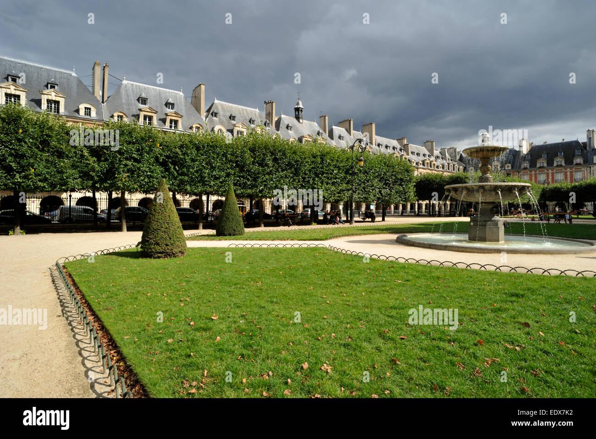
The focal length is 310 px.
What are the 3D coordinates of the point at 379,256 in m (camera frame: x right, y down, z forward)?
(2.48, 1.13, 9.43)

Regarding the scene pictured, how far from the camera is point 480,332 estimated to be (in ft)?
13.7

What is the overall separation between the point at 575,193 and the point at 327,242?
51.7m

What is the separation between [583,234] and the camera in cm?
1552

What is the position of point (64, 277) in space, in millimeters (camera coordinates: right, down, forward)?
(-5687, 1415, 7602)

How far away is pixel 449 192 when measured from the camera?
12938 millimetres

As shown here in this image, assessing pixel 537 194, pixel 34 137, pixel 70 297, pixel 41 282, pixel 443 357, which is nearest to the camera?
pixel 443 357

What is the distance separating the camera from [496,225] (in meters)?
11.7

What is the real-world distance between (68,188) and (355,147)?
4149 cm

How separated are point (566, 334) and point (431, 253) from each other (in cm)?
622

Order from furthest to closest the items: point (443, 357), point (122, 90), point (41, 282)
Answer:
point (122, 90) → point (41, 282) → point (443, 357)

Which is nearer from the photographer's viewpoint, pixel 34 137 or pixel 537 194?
pixel 34 137

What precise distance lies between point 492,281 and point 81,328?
748 cm

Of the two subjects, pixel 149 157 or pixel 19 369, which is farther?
pixel 149 157

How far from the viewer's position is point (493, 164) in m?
79.8

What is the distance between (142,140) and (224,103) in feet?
83.0

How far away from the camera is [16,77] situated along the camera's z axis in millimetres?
30609

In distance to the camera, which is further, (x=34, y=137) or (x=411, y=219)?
(x=411, y=219)

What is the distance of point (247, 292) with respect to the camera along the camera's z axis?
628 cm

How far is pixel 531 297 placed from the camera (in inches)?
211

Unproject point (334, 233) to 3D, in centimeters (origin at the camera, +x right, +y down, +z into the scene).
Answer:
(206, 78, 1742)

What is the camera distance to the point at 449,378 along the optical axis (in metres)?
3.22

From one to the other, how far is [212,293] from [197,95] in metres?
41.8
